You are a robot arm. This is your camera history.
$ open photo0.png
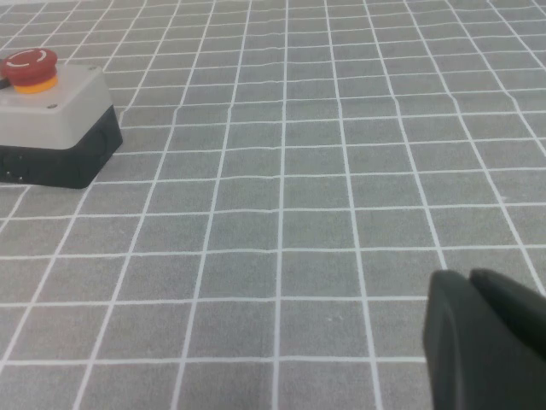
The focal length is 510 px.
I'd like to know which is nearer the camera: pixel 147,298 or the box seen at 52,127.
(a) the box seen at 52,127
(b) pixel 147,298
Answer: b
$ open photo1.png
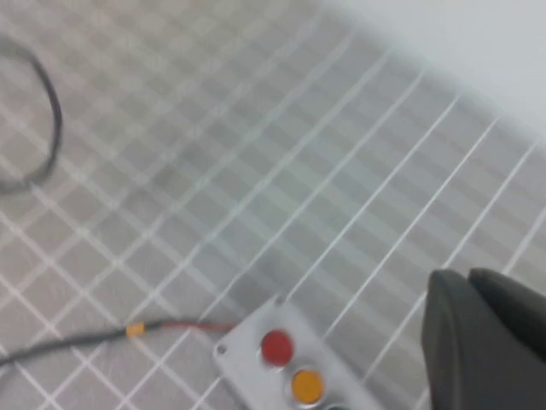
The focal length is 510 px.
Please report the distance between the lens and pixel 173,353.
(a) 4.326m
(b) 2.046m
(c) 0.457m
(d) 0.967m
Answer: c
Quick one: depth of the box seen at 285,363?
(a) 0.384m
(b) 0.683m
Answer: a
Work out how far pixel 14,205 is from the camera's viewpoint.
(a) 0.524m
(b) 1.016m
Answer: a
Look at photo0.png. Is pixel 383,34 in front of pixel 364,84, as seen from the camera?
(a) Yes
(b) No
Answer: b
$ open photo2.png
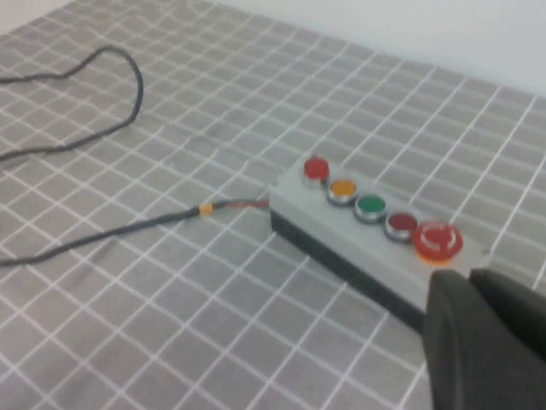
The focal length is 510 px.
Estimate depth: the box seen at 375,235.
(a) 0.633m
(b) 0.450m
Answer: b
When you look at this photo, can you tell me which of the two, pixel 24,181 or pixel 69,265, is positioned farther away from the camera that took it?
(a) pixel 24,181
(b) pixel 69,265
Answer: a
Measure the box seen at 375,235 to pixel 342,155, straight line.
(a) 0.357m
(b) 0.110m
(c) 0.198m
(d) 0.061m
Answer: c
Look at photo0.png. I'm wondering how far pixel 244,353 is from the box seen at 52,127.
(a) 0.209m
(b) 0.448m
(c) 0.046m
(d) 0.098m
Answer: a
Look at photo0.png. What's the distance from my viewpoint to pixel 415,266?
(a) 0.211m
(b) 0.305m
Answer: b
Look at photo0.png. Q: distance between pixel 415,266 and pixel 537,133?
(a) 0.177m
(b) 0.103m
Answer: a
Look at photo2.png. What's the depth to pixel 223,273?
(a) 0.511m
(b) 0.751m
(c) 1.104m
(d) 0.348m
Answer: a
